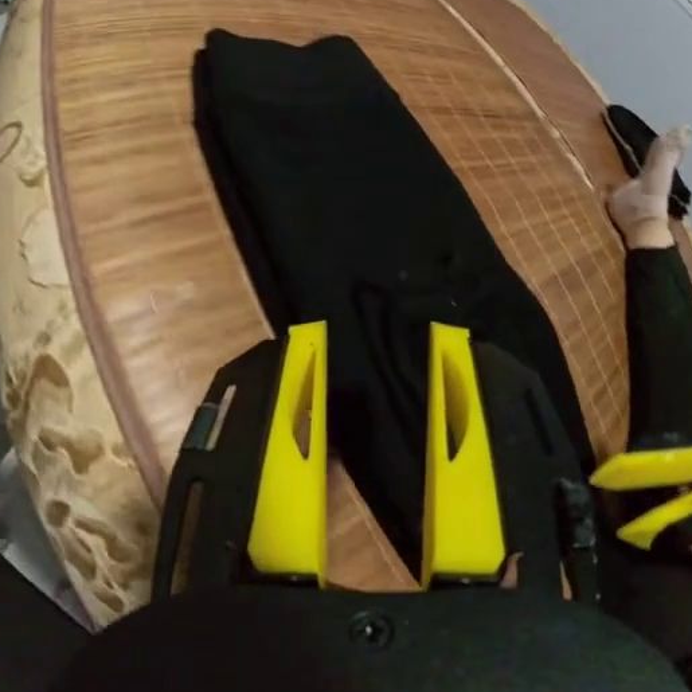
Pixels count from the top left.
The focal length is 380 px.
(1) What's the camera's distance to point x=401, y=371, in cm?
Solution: Roughly 30.2cm from the viewpoint.
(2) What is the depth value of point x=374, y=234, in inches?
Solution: Its depth is about 14.0in.
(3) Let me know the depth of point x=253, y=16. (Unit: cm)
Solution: Its depth is about 44.0cm.
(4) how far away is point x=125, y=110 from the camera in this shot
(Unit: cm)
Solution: The camera is 31.6cm from point x=125, y=110.
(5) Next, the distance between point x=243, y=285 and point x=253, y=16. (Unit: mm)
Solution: Straight line: 466mm.
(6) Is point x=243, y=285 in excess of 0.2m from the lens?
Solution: Yes.
